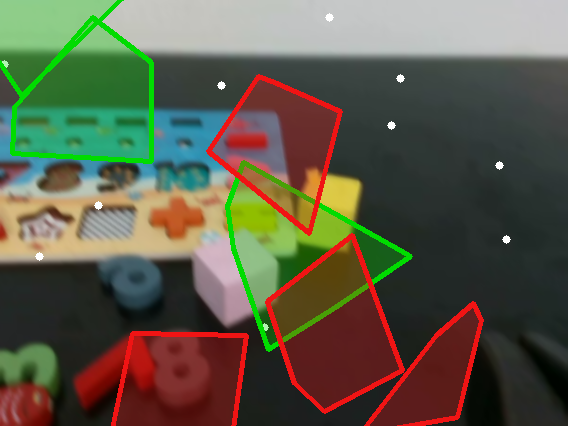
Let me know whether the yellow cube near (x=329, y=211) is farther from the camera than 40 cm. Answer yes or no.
No.
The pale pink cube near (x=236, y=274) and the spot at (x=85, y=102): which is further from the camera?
The spot at (x=85, y=102).
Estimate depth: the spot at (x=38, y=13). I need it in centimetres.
Around 58.4 cm.
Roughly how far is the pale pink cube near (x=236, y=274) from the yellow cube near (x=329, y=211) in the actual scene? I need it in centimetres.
Around 7.7 cm.
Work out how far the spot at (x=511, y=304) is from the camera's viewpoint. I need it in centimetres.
Around 30.6 cm.
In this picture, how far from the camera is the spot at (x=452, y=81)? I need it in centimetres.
Around 52.5 cm.
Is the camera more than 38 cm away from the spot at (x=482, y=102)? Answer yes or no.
Yes.
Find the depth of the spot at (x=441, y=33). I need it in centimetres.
Around 61.1 cm.
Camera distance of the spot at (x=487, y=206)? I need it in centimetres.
Around 37.8 cm.
